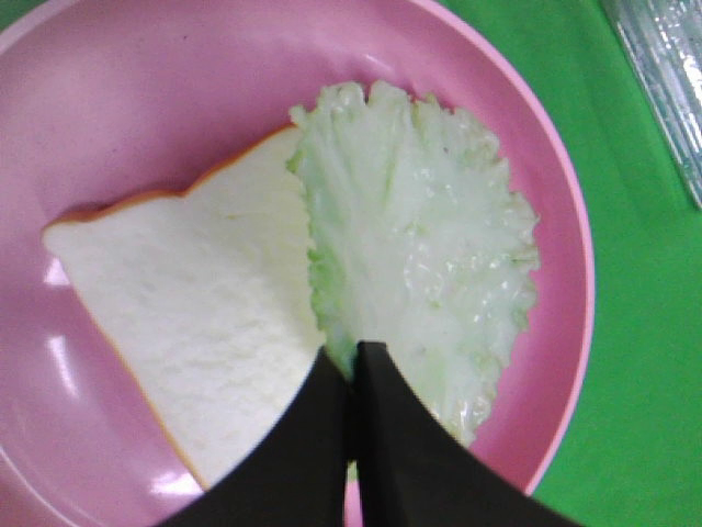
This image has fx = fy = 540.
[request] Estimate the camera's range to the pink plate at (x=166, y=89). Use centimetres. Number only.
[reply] 16.4
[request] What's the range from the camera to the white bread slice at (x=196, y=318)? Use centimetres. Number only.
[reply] 15.5
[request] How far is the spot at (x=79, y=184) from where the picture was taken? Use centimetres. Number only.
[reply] 16.1
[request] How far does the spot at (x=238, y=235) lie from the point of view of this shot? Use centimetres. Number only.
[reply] 15.6
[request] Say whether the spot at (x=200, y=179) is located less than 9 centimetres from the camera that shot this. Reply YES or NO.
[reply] NO.
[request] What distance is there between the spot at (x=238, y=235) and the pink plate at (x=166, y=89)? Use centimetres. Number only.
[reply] 5.1
